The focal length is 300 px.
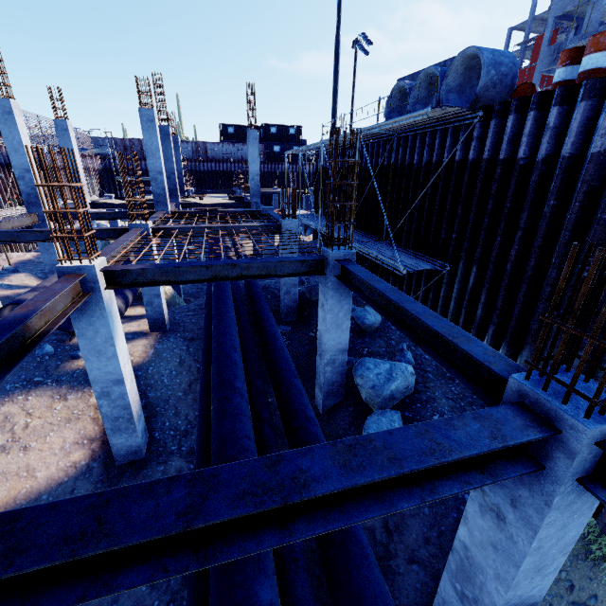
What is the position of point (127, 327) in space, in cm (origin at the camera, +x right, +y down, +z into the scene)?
(-674, 93, 1163)

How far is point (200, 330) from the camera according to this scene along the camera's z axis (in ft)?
37.7

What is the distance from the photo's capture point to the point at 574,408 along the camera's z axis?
7.11 ft

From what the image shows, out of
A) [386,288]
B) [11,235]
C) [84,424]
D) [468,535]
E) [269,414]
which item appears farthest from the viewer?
[11,235]

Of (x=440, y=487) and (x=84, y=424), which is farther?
(x=84, y=424)

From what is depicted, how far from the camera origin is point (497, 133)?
24.2 ft

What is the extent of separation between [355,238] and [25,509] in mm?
12577

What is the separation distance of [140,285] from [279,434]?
504cm

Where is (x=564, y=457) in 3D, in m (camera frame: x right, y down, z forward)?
(1.87, 1.10, 2.16)

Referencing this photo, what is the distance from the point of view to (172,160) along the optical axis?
17.8m

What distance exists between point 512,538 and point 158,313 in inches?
434

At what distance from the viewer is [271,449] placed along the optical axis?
17.1 ft

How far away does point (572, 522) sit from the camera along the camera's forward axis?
2.52 metres

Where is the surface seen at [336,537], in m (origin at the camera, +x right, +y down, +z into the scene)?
(0.44, 3.06, 3.95)

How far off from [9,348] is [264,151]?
142 feet

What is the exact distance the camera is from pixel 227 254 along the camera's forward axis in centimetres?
1784

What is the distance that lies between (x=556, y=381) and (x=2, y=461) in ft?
32.8

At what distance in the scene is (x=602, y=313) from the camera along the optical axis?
1926 millimetres

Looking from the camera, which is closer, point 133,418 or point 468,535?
point 468,535

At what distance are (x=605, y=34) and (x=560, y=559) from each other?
8664 mm

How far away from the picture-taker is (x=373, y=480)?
180cm

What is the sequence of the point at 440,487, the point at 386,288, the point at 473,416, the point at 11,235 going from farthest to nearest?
the point at 11,235
the point at 386,288
the point at 473,416
the point at 440,487

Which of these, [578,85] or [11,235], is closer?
[578,85]
